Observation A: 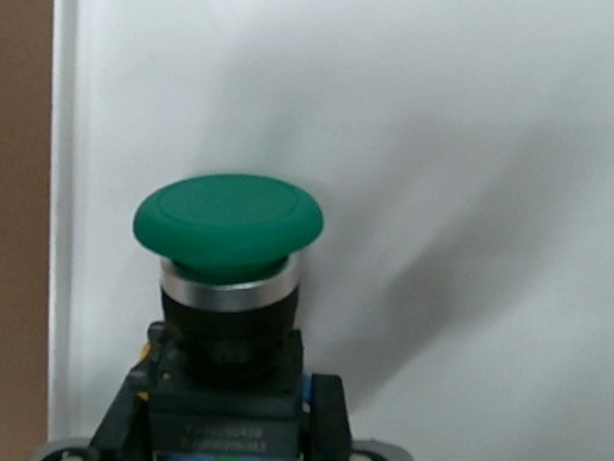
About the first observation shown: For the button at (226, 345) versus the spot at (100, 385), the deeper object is the spot at (100, 385).
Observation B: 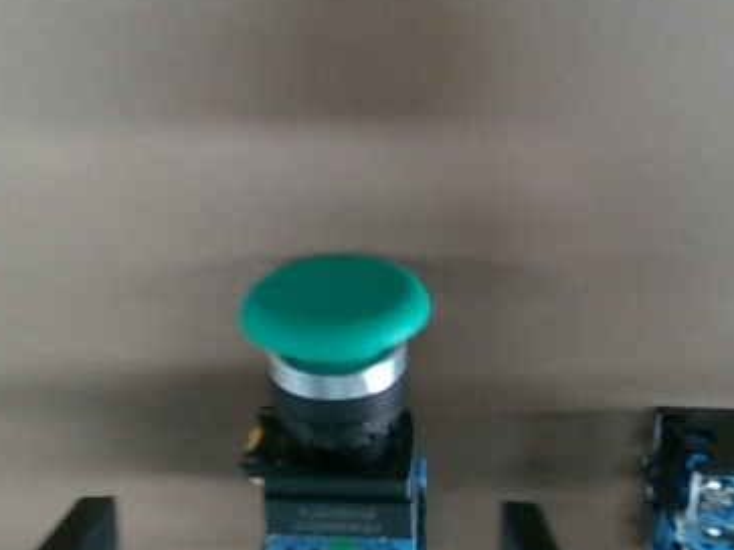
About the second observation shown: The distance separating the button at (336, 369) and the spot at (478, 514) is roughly three inches.
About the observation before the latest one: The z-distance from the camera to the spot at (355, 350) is ten inches.
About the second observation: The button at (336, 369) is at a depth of six inches.
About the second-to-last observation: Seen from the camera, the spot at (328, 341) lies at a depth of ten inches.
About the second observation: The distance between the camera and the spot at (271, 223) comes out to seven inches.
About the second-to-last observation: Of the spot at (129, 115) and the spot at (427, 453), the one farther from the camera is the spot at (427, 453).
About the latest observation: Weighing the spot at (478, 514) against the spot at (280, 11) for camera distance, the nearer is the spot at (280, 11).
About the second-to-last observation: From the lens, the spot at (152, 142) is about nine inches away.
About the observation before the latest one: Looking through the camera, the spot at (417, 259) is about nine inches away.
